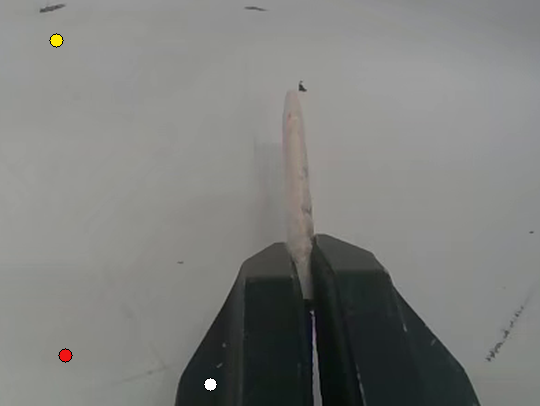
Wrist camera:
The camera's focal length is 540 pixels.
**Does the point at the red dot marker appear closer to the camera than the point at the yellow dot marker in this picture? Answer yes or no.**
Yes

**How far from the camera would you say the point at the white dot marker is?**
2.5 inches

